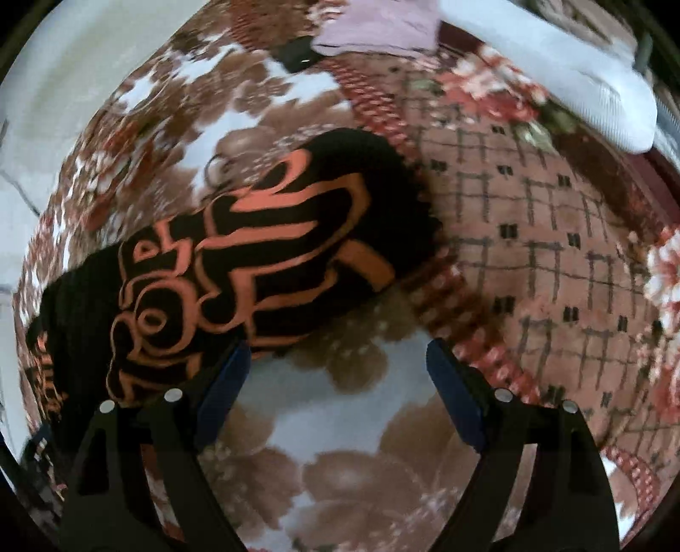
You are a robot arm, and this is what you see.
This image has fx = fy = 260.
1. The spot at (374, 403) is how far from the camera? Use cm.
roughly 14.6 cm
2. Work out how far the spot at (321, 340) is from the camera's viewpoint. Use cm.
roughly 16.7 cm
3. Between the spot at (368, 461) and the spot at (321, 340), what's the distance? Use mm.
roughly 87 mm
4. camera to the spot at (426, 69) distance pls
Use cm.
roughly 22.2 cm
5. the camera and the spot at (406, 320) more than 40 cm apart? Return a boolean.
false
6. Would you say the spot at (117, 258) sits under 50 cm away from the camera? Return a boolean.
true
